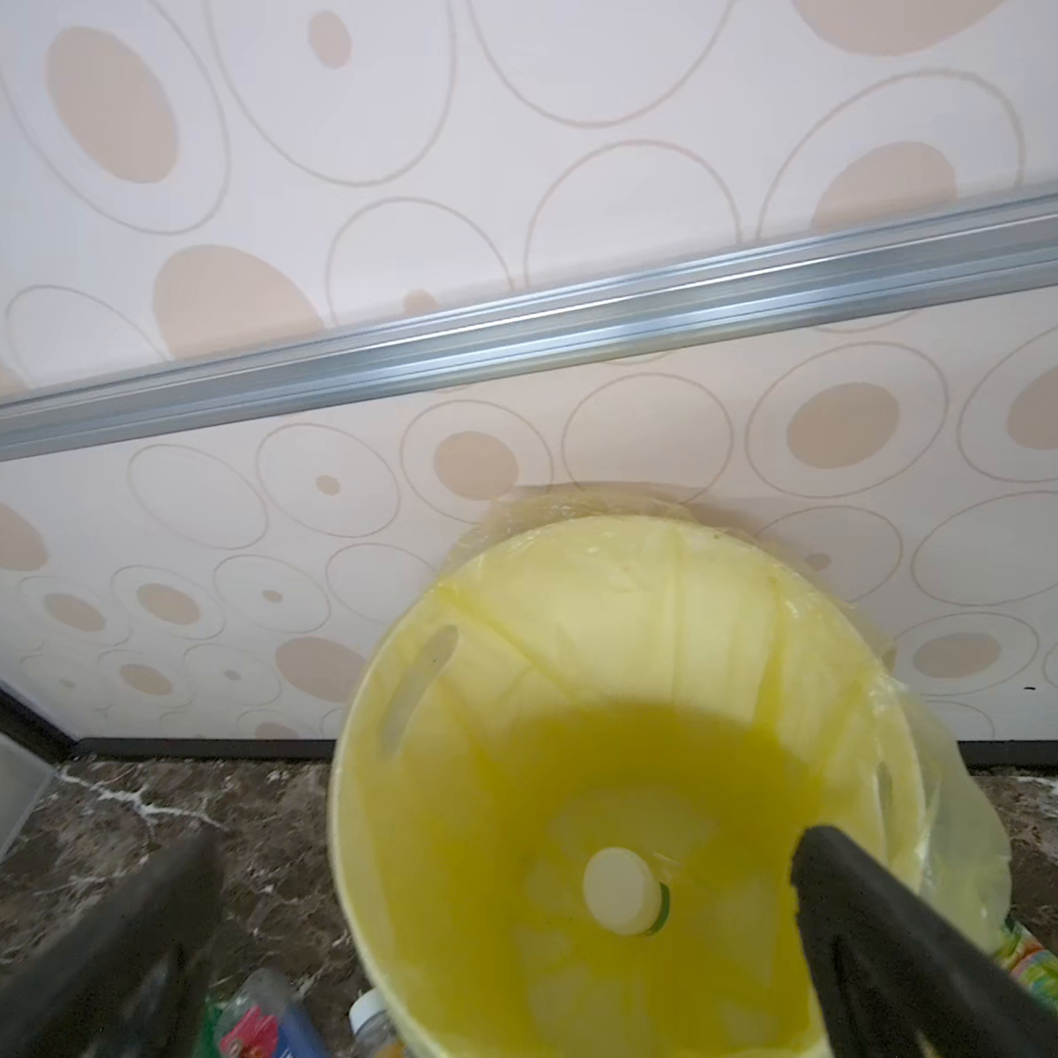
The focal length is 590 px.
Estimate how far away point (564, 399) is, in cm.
35.6
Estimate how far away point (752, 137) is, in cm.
25.2
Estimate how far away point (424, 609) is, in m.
0.36
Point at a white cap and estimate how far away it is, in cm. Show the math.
Location: (623, 890)
Edge pixels: (583, 891), (661, 891)
Size in the image = 661 - 583 = 78 px
True size ≈ 6.3 cm
Depth = focal length * true size / size in the image = 590 * 6.3 / 78 = 47.7 cm
